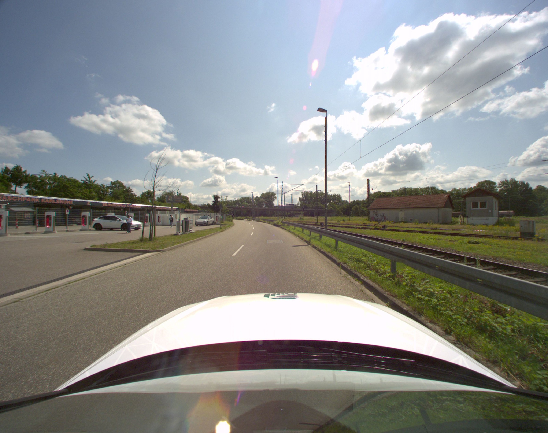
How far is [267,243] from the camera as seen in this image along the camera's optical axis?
1164 centimetres

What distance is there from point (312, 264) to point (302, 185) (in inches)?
1223

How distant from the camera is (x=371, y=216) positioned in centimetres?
5334

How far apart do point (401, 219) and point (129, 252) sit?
52.6 meters

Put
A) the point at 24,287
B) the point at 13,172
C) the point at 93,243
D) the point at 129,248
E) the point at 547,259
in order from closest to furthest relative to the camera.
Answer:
the point at 24,287 → the point at 547,259 → the point at 129,248 → the point at 93,243 → the point at 13,172

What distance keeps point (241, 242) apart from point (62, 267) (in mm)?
7606

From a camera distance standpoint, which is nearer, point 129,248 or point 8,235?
point 129,248

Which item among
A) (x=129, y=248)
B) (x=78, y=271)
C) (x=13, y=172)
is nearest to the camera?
(x=78, y=271)

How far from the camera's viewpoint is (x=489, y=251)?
29.4 feet

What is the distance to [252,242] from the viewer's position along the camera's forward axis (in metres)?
12.2

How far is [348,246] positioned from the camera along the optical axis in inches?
335

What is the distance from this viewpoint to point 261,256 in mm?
7827

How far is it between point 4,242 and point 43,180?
7183 centimetres

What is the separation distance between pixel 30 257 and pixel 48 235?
12600mm

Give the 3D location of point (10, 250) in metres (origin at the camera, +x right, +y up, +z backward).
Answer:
(-12.44, -1.59, -9.54)

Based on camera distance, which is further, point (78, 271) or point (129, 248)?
point (129, 248)

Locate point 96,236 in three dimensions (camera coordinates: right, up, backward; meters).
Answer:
(-14.03, -1.64, -15.89)

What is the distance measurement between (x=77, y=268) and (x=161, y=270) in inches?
116

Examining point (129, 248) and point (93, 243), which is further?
point (93, 243)

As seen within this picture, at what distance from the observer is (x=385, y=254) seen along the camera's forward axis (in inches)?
181

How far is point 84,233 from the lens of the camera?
1902cm

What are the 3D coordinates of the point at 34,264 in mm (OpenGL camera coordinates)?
(-8040, -1602, -6768)

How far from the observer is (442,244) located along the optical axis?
10875 millimetres
